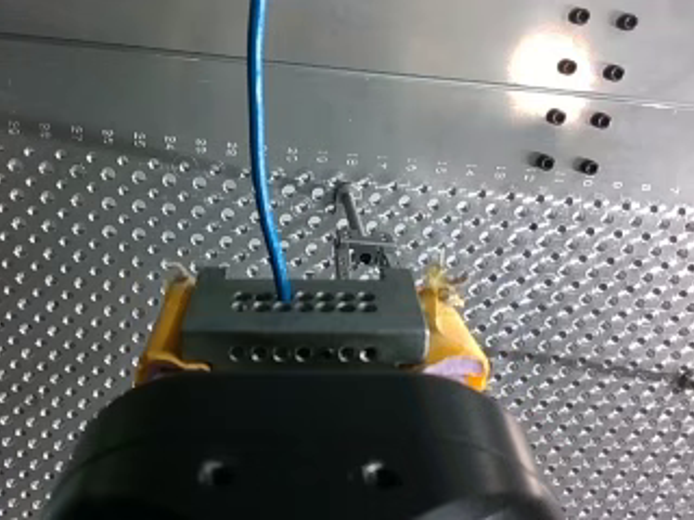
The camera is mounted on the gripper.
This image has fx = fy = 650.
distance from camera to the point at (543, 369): 50.6 cm
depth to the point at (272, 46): 40.3 cm
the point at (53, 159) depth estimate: 41.6 cm
